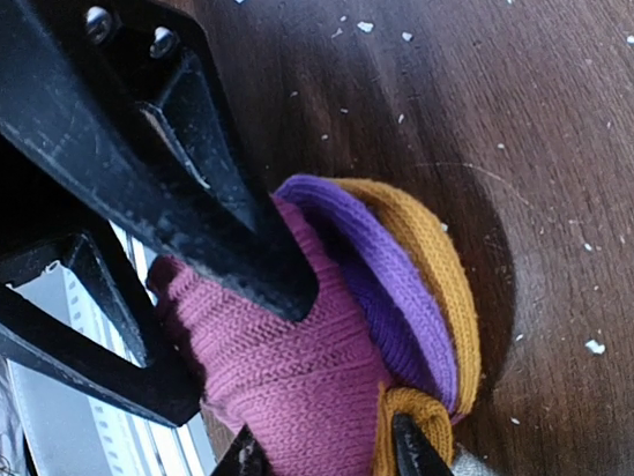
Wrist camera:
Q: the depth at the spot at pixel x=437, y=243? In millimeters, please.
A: Somewhere near 81 millimeters.
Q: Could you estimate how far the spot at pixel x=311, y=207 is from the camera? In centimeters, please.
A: 9.2 centimeters.
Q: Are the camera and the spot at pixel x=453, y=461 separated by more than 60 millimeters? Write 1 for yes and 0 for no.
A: 1
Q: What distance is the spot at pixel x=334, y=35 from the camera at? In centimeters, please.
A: About 11.1 centimeters.
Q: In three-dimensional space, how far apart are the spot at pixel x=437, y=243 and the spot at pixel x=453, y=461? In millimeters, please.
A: roughly 62 millimeters
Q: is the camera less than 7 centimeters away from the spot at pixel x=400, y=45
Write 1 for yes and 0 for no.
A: 0
